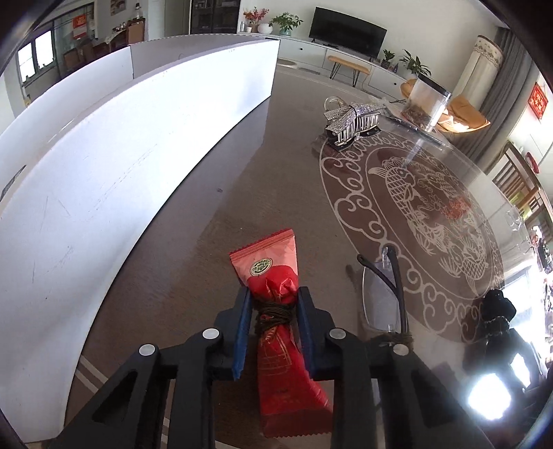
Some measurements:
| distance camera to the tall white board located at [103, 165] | 7.9 cm |
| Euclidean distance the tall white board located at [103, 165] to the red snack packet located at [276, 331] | 12.6 cm |
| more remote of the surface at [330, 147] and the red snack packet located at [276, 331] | the surface at [330, 147] |
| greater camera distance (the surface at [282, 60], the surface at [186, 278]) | the surface at [282, 60] |
